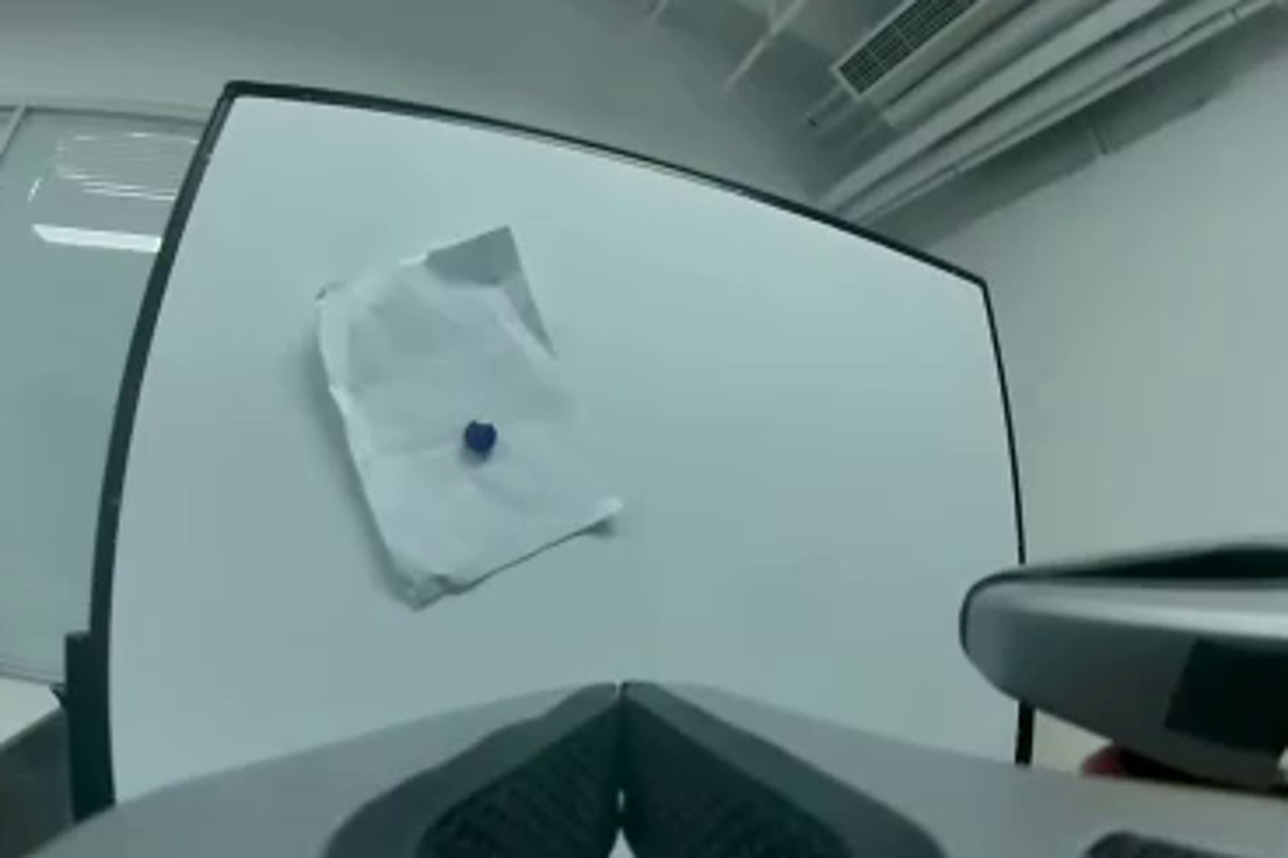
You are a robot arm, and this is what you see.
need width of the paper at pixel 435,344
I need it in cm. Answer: About 19.7 centimetres.
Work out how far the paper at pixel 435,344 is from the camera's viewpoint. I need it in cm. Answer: About 46.0 centimetres.
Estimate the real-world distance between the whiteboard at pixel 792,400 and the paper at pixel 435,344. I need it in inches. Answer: About 15.5 inches.
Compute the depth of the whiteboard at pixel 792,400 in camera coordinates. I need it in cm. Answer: About 59.4 centimetres.
